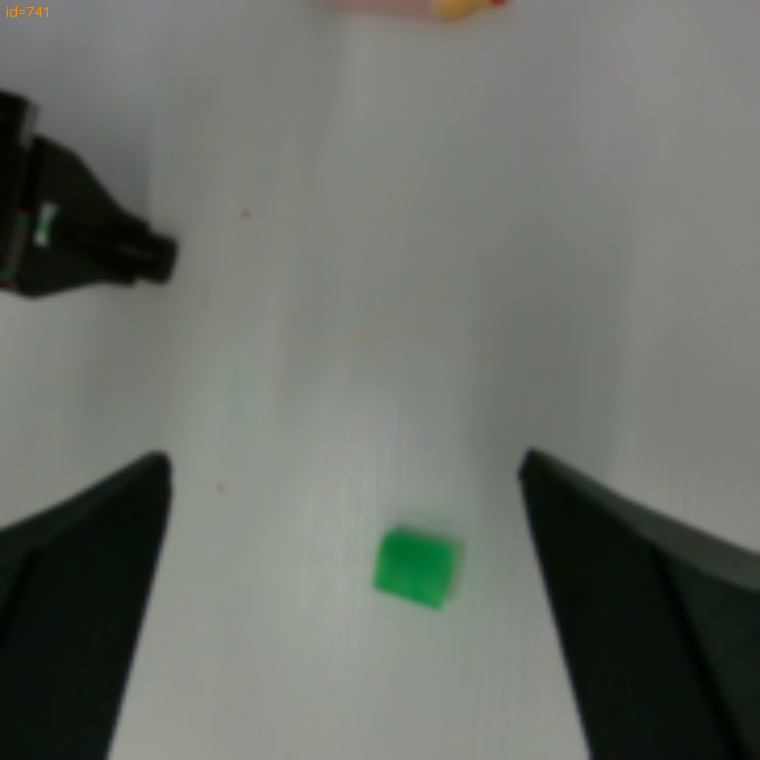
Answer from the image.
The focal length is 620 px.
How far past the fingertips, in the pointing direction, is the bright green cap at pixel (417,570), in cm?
2.8 cm
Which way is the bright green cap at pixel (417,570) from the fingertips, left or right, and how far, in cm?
right: 3.0 cm
